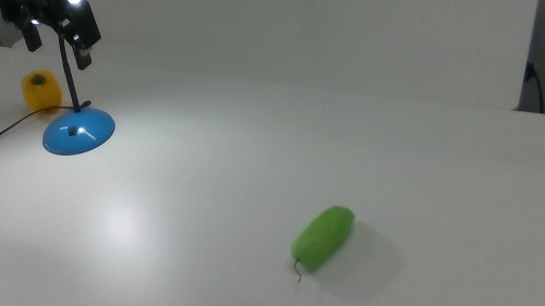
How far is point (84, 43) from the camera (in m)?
0.85
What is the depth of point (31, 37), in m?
0.92
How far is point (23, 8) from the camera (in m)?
0.86
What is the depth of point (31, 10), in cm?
85.8
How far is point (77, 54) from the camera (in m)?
0.88
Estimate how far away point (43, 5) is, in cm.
84.6
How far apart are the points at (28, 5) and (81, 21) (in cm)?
8.0
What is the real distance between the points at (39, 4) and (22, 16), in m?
0.04
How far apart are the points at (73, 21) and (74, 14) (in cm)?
1.2
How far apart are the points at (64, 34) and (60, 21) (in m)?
0.02
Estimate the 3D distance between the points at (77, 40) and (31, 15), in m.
0.07
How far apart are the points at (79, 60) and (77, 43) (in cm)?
3.0
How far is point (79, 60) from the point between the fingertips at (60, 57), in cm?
5.3
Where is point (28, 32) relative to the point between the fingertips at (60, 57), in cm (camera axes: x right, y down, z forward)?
-4.2, -3.4, -0.5
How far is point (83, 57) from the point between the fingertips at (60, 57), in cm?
5.9
